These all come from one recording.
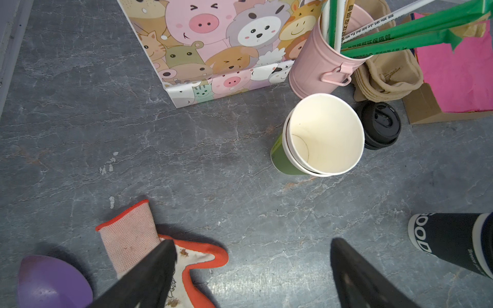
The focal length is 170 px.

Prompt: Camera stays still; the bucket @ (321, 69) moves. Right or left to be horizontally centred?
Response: left

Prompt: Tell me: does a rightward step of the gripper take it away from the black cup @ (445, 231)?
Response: no

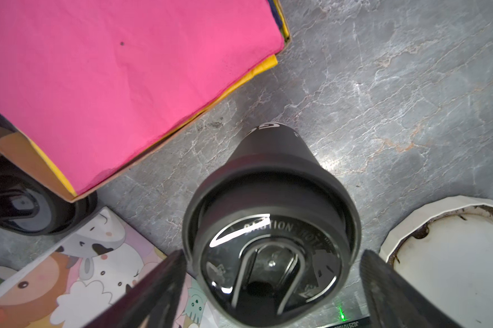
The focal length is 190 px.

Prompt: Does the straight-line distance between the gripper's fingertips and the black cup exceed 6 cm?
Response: no

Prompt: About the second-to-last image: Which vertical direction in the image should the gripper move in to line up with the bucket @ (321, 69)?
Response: up

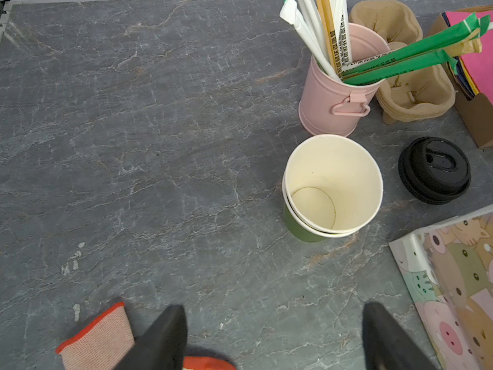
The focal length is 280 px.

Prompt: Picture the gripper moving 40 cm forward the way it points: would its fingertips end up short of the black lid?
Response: no

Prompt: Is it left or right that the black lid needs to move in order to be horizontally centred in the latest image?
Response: left

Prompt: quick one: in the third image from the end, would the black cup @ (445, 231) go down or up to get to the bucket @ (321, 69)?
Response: up

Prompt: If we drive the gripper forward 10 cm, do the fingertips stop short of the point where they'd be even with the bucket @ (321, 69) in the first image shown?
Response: yes

